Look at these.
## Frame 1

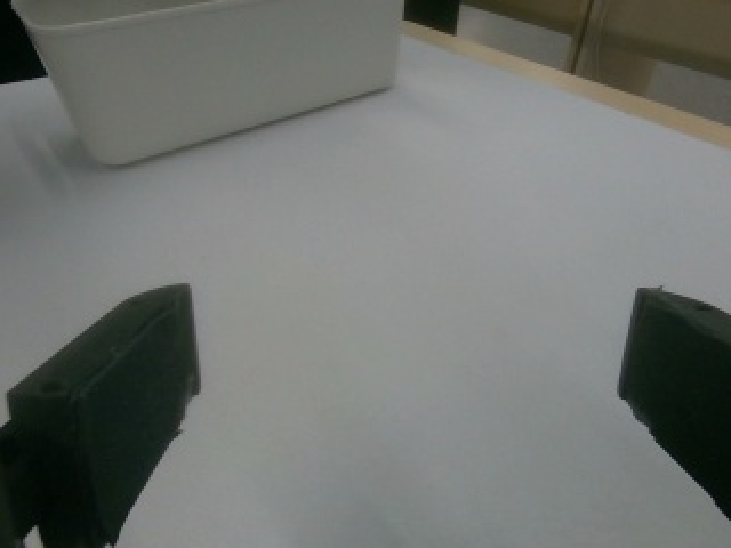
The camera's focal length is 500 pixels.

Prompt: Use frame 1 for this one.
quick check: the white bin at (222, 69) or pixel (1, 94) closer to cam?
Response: the white bin at (222, 69)

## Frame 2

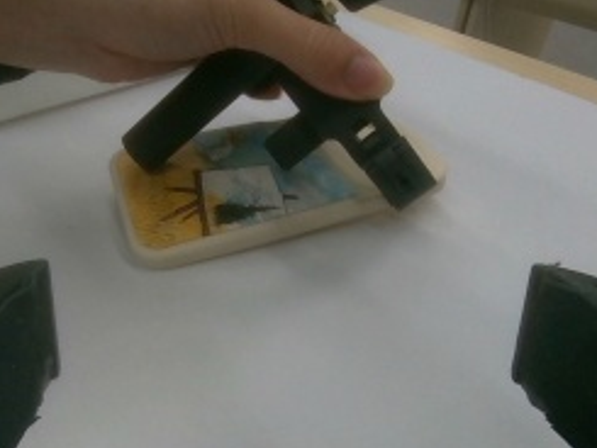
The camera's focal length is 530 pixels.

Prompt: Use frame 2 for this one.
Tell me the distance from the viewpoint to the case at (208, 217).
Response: about 10.1 inches

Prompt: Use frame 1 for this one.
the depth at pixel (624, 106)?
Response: about 18.3 inches

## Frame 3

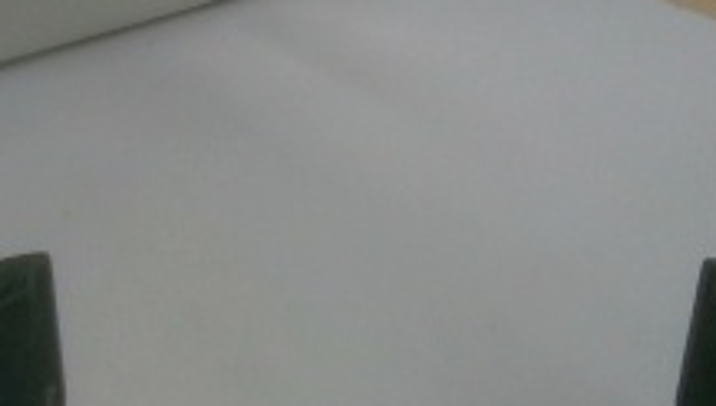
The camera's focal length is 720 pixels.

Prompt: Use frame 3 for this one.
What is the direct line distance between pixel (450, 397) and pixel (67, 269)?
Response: about 5.4 inches

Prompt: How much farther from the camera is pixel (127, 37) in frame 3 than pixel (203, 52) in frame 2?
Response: 6.4 inches

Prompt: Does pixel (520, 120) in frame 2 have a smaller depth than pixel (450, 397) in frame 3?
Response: no

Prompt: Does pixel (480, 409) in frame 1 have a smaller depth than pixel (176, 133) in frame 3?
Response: yes

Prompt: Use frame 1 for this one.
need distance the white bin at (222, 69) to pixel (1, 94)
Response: about 9.4 inches

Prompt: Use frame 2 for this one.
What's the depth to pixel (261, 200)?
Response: about 10.7 inches

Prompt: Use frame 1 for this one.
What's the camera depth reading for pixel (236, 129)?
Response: about 14.6 inches

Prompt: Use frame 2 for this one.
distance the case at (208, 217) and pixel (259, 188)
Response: about 1.4 inches

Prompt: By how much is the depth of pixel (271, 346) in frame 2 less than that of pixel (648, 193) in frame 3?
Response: 3.1 inches

